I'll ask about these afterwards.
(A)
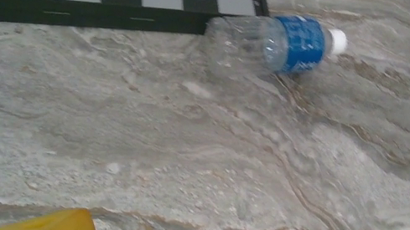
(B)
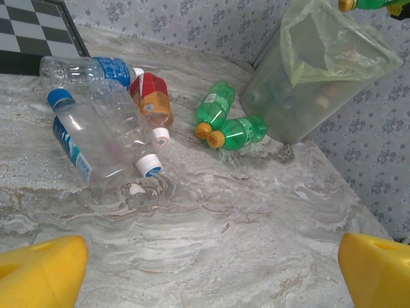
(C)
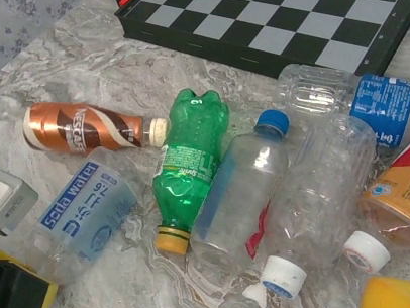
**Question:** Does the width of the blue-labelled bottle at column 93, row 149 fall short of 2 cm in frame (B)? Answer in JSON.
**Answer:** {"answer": false}

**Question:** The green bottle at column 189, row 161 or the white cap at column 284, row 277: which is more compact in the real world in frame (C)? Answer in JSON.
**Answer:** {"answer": "white cap"}

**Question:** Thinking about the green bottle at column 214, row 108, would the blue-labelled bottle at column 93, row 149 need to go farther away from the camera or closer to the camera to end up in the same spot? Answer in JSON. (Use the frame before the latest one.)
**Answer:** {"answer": "farther"}

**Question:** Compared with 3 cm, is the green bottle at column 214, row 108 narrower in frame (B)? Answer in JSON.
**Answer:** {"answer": false}

